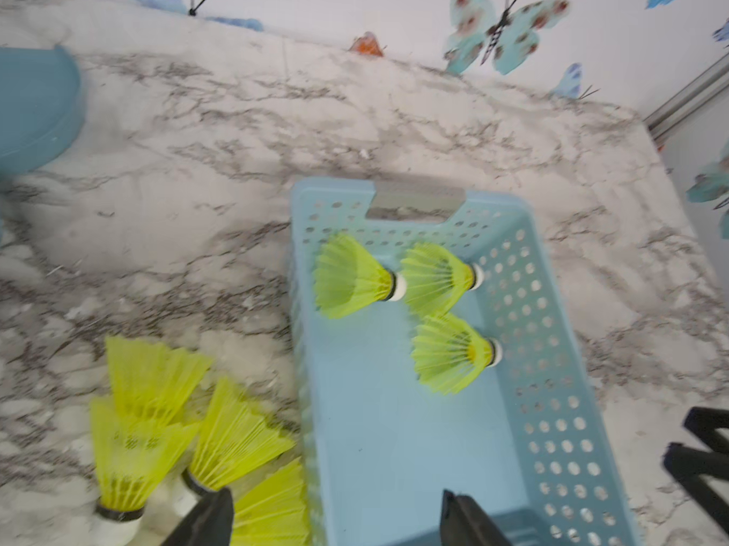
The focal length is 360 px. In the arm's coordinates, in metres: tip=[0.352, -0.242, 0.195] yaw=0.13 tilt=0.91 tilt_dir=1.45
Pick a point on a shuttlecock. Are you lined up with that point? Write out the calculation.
Shuttlecock: pixel (452, 354)
Spot straight below the gripper: (259, 483)
Offset right in the picture ≈ 0.151 m
Offset up in the picture ≈ 0.089 m
Picture right, in the arm's axes = (cos(yaw), sin(yaw)) = (cos(0.13), sin(0.13)) = (0.992, 0.130)
Picture up, in the arm's axes = (-sin(yaw), cos(yaw)) = (-0.130, 0.992)
Move = offset right × picture right + offset up × picture up = 0.151 × (0.992, 0.130) + 0.089 × (-0.130, 0.992) = (0.138, 0.108) m
Target = tip + move = (0.352, -0.242) + (0.138, 0.108) = (0.490, -0.134) m
Length of the move = √(0.138² + 0.108²) = 0.175 m
Lined up (within 0.02 m)? 0.175 ≥ 0.02, so no
